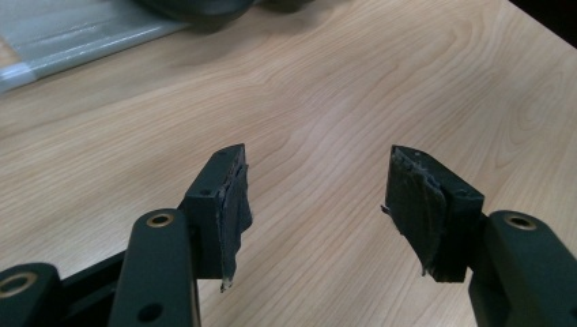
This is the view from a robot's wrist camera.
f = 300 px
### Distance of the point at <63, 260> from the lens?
139 mm, roughly.

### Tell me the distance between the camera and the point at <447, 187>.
Roughly 75 mm from the viewpoint.

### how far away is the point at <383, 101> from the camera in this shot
Depth: 259 mm.

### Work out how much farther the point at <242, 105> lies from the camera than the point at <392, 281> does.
Roughly 37 mm farther from the camera.

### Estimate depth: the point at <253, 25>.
I'd estimate 265 mm.

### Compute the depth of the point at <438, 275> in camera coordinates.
The point at <438, 275> sits about 78 mm away.

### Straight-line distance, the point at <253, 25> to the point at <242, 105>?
It comes to 96 mm.

